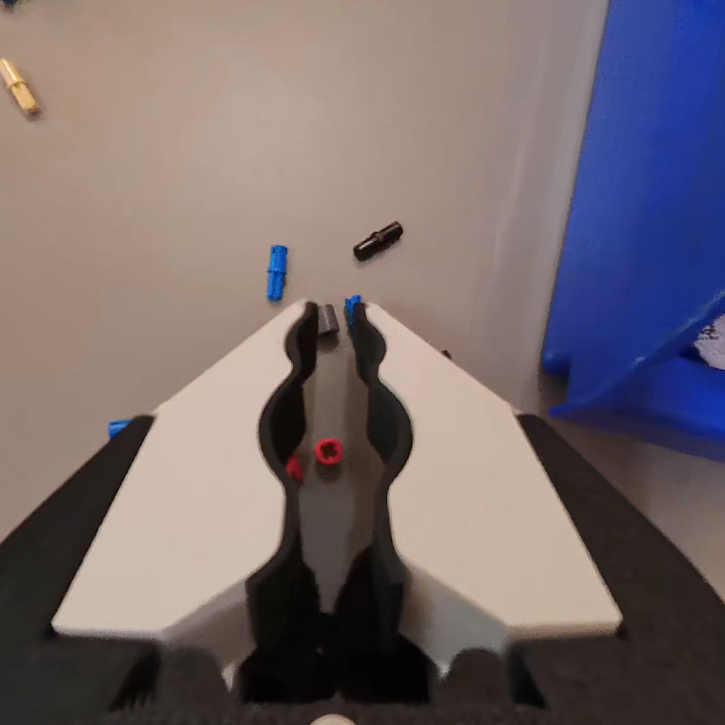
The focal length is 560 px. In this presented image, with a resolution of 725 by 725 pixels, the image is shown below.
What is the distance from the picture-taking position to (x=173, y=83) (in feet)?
0.567

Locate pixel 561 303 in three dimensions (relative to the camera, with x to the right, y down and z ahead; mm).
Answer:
(58, -17, 167)

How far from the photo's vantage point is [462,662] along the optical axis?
0.059 meters

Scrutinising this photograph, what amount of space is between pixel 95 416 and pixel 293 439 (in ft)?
0.241

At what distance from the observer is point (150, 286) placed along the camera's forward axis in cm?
16.1

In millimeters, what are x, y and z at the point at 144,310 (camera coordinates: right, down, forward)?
(-63, -15, 159)

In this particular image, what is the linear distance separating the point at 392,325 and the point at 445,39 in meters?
0.124

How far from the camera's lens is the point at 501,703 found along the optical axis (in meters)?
0.056

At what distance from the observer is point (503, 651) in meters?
0.063

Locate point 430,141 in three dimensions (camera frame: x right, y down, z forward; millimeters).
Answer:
(21, -71, 183)

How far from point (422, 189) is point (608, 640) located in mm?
145

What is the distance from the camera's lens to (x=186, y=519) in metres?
0.076

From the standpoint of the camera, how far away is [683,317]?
95 mm

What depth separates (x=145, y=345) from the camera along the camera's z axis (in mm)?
157

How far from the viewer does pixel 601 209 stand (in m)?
0.153

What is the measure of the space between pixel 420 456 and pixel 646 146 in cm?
9.7
